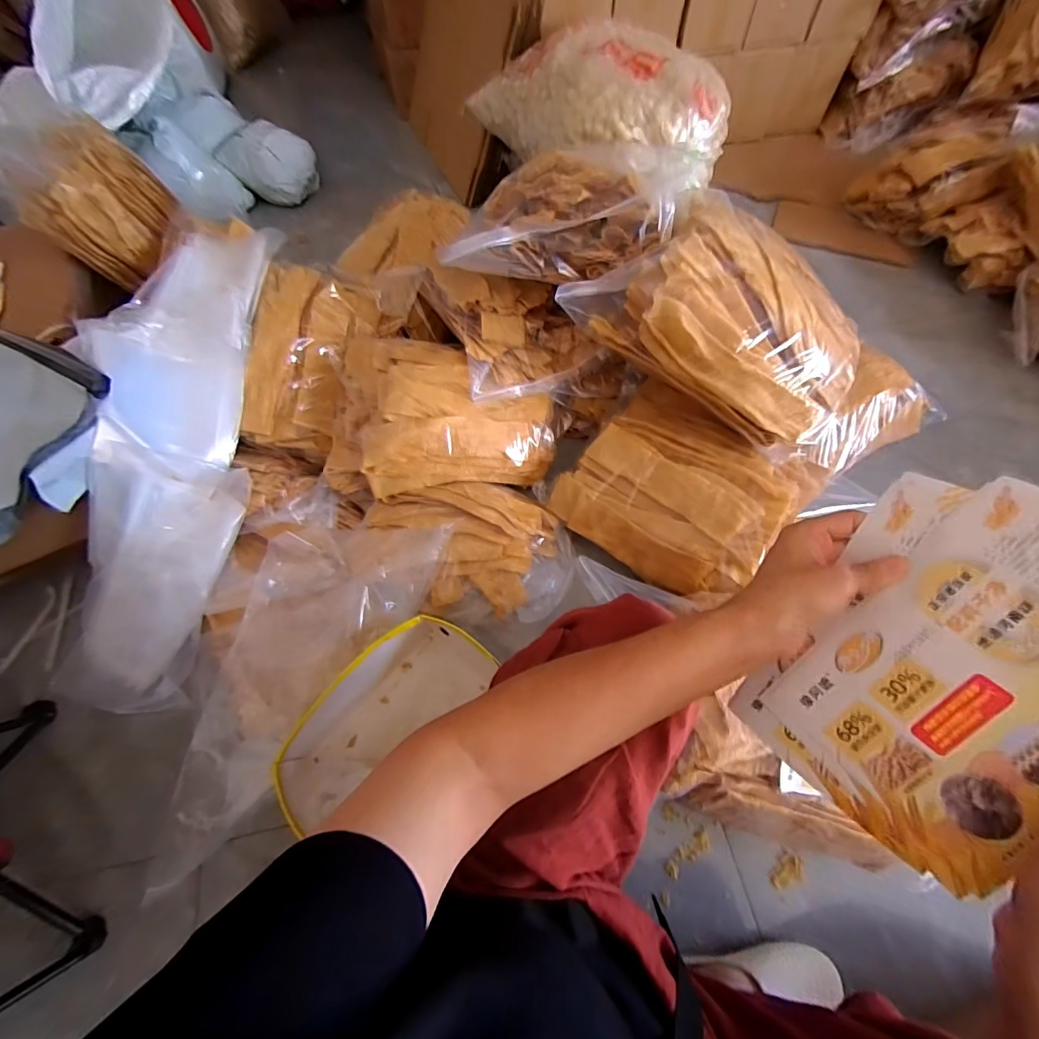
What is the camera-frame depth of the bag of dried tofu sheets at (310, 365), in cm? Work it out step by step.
Edges: (330, 276), (278, 450)
True size across the view ≈ 37.9 cm
Size in the image = √((330 - 278)² + (450 - 276)²) = 182 px
Focal length ≈ 450 px
Depth = focal length × true size / size in the image = 450 × 37.9 / 182 = 93.7 cm
